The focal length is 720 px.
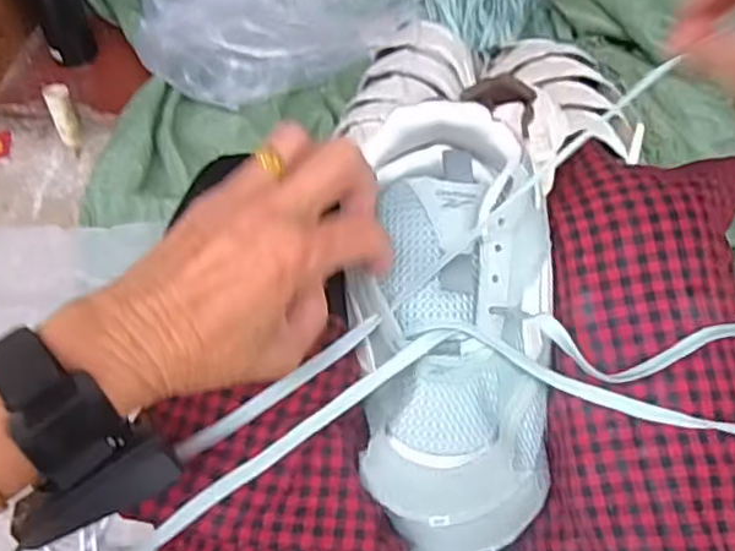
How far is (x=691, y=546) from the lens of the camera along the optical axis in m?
0.349

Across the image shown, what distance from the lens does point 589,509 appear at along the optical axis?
0.370 metres

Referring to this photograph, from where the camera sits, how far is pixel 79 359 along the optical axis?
0.267 meters

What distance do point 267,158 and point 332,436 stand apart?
149mm

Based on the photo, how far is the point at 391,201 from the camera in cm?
39.2

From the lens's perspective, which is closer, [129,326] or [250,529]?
[129,326]

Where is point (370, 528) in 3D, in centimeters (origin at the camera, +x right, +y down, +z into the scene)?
(0.1, 12.5, 35.2)

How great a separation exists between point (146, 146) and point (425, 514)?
692mm

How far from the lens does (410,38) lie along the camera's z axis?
2.798 ft

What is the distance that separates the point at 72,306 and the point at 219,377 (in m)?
0.067

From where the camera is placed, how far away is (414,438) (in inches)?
14.37

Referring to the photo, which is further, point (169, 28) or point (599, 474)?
point (169, 28)

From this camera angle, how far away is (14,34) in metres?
1.014

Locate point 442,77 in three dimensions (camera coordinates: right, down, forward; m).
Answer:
(0.083, -0.223, 0.829)

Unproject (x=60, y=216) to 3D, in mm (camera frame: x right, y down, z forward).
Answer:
(-402, -77, 914)

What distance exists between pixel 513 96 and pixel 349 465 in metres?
0.489

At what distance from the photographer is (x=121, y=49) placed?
41.22 inches

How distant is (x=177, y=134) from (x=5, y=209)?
0.253 m

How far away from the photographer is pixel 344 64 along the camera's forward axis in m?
0.994

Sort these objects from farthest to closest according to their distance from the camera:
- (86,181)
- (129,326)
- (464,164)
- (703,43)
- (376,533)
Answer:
(86,181) → (464,164) → (376,533) → (703,43) → (129,326)

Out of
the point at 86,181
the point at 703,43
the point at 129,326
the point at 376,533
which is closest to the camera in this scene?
the point at 129,326

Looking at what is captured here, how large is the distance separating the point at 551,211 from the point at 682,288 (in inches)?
3.17
